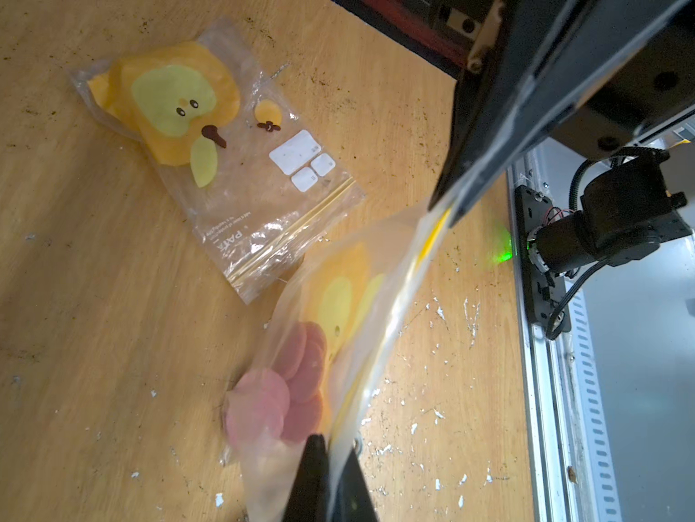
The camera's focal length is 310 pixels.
**In the end effector's frame, what displacement reaches the limp bag at (260, 186)?**
Left 2.4 in; up 1.1 in; forward 9.3 in

